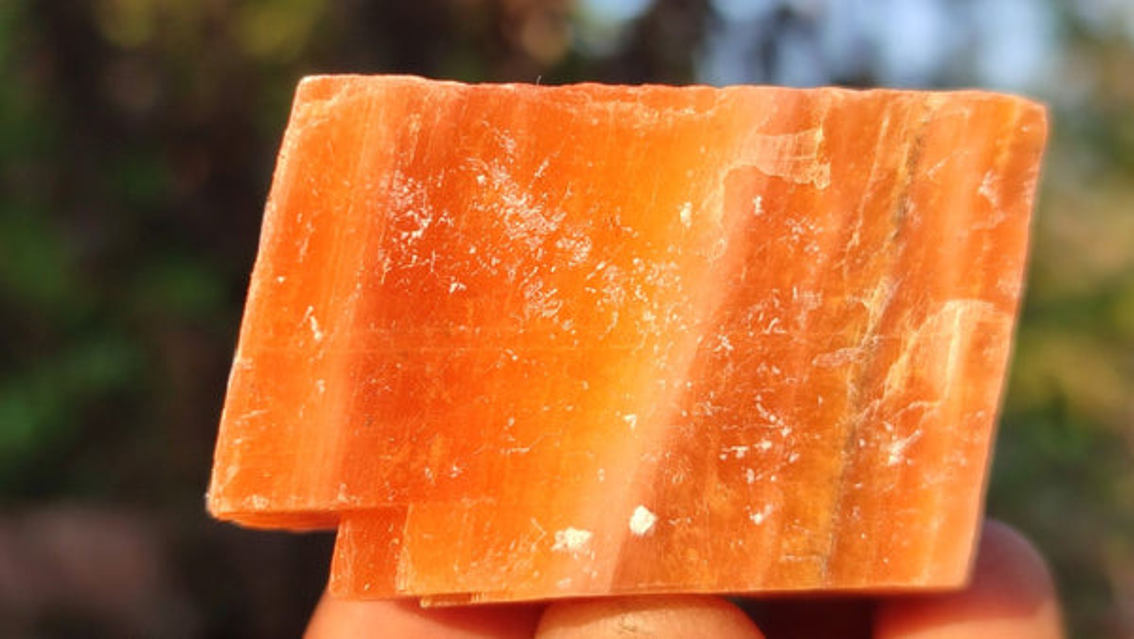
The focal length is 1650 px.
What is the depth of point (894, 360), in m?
0.118
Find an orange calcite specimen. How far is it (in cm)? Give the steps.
Location: (628, 333)
Edges: (237, 362), (1013, 310)
Size in pixels = sqrt((1013 - 237)**2 + (362 - 310)**2) = 778 px
True size ~ 5.5 cm
Depth = focal length * true size / size in pixels = 1650 * 5.5 / 778 = 11.7 cm
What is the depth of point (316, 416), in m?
0.115
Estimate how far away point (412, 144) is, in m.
0.115
